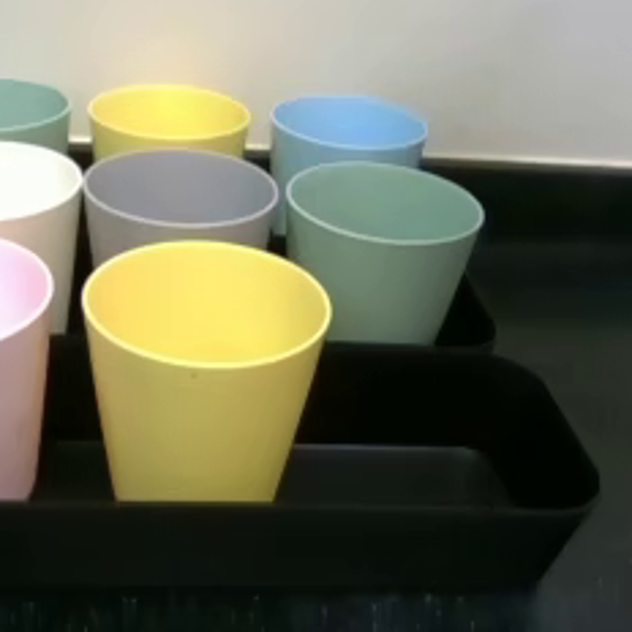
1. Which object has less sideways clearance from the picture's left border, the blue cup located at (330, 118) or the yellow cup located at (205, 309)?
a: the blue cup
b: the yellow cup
b
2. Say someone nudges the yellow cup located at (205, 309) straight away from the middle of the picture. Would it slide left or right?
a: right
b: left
b
